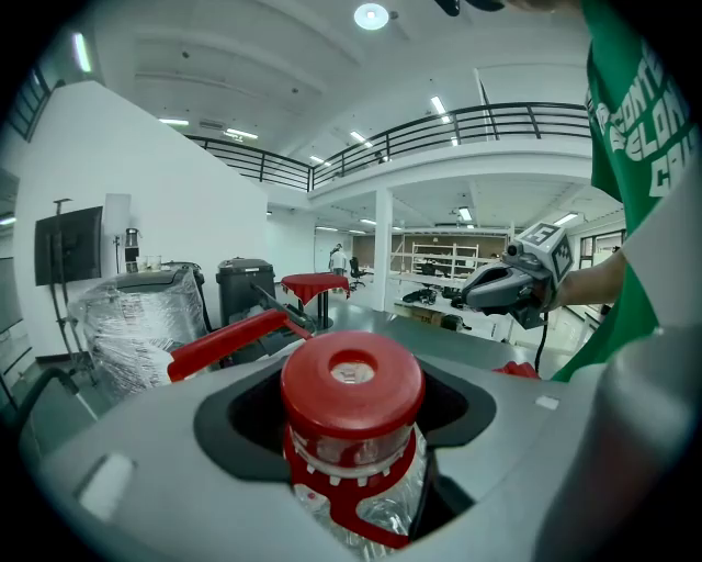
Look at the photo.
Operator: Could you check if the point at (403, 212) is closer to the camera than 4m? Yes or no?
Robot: no
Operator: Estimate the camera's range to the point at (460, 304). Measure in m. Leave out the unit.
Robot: 2.29
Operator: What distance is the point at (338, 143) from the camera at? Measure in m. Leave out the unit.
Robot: 5.62
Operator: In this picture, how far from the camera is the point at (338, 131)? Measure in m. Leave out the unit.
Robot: 4.89
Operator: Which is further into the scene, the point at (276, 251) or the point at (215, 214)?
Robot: point at (276, 251)
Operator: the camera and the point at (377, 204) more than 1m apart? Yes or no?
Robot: yes
